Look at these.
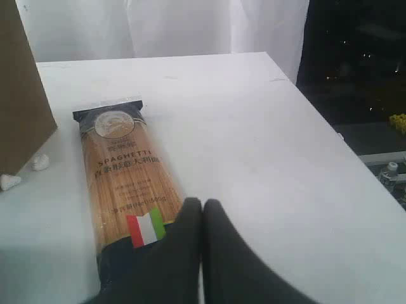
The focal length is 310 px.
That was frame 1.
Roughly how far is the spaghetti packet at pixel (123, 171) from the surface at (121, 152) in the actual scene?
about 3.4 cm
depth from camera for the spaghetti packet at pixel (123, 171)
about 34.2 cm
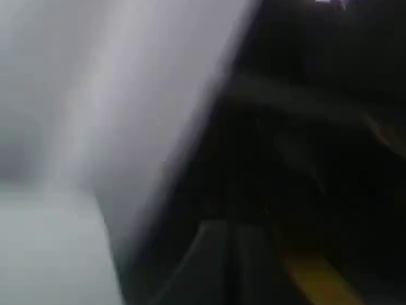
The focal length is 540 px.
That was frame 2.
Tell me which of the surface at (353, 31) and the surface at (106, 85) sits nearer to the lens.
the surface at (106, 85)
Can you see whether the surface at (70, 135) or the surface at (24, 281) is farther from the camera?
the surface at (70, 135)
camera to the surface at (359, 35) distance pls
about 137.9 cm
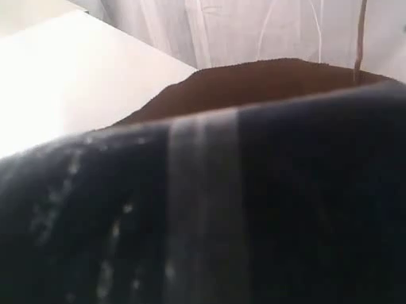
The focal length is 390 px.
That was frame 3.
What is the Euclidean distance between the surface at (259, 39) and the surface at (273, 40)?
about 3.3 cm
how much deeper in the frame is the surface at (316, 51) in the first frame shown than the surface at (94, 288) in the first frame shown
about 184.1 cm
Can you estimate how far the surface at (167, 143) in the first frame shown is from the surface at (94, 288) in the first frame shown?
about 21.5 cm
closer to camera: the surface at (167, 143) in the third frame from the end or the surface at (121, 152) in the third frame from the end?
the surface at (121, 152) in the third frame from the end
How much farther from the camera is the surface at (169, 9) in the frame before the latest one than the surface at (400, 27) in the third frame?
36.7 cm
